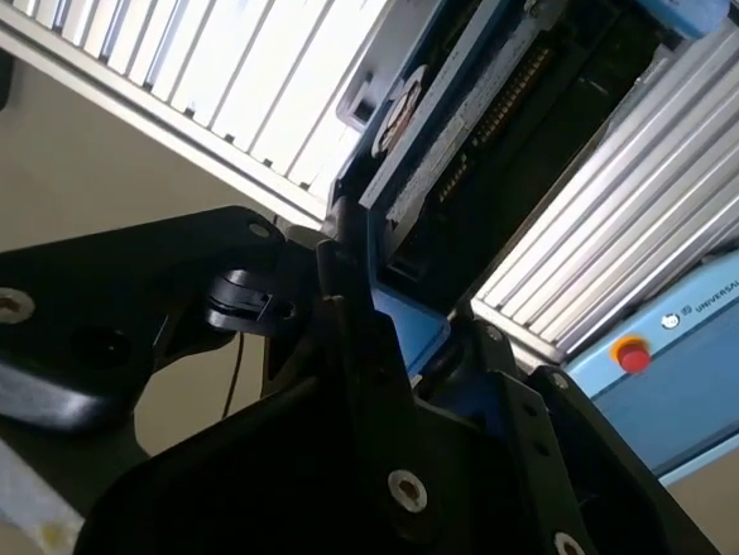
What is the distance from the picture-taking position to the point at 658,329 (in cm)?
49.2

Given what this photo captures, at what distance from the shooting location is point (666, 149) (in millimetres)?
439

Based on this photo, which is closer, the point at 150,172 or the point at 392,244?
the point at 392,244

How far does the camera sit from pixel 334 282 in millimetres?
103

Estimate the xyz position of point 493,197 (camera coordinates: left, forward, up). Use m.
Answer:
(-0.031, 0.123, 0.020)

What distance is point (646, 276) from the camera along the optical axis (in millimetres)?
502

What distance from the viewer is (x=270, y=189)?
47.5 cm

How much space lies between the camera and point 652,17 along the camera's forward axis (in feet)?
0.34

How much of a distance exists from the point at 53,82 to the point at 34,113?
0.334 feet

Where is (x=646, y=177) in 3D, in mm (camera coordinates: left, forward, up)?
(-254, 452, 92)

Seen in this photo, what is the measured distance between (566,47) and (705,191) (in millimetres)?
441

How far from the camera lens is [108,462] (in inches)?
2.53

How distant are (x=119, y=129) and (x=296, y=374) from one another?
52.34 inches

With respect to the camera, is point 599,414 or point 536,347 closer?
point 599,414

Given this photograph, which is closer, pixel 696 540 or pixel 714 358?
pixel 696 540

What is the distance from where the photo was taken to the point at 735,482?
191.2 cm

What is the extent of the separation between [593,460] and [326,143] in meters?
0.40
